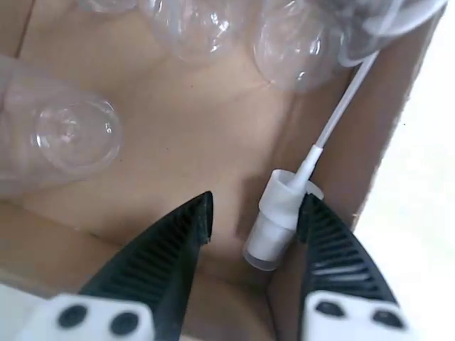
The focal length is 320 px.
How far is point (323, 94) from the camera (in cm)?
17.5
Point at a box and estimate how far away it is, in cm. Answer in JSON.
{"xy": [212, 128], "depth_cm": 17.7}
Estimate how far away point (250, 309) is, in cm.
16.5
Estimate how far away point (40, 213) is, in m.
0.176
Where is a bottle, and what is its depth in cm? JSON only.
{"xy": [197, 30], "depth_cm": 17.1}
